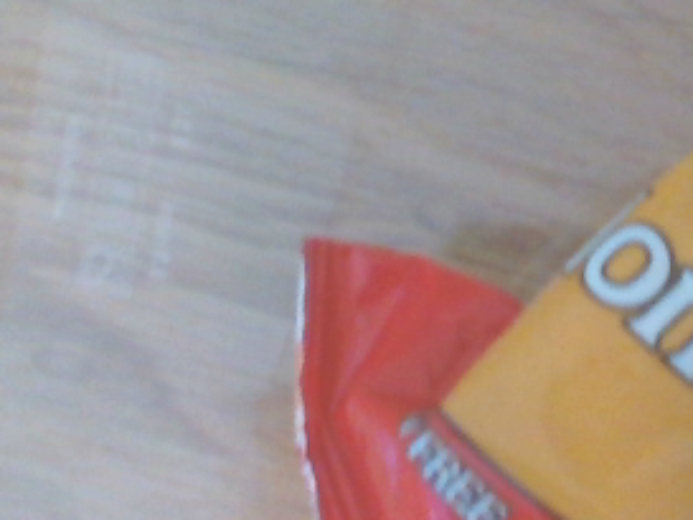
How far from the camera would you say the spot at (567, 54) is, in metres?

0.245 m, roughly.

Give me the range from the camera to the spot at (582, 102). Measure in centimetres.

Roughly 24.5 cm from the viewpoint.

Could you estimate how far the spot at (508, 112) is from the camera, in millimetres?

Its depth is about 246 mm.

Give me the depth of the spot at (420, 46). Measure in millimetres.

246 mm.

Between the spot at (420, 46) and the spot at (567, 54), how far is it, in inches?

I'd say 0.9 in.

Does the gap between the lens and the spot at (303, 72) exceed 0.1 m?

Yes.

